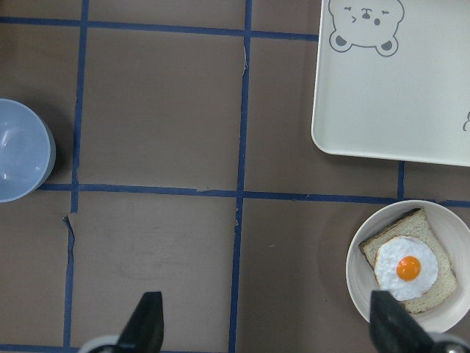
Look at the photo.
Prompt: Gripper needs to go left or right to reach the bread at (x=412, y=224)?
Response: Right.

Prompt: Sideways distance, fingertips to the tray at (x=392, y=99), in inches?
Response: 8.5 in right.

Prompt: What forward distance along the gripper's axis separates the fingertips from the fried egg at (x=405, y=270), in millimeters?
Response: 306 mm.

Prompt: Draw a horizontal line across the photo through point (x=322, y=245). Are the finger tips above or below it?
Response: Below.

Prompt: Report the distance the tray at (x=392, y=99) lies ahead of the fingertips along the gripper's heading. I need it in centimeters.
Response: 36.7 cm.

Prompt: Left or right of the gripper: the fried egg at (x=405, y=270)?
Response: Right.

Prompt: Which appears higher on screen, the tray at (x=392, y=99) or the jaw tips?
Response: The tray at (x=392, y=99).

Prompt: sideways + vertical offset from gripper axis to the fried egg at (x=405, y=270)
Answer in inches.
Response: 8.7 in right, 4.2 in down.

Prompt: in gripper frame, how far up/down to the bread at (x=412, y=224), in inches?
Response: 1.8 in down.

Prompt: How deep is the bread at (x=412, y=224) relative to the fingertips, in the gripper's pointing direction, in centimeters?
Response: 32.7 cm.

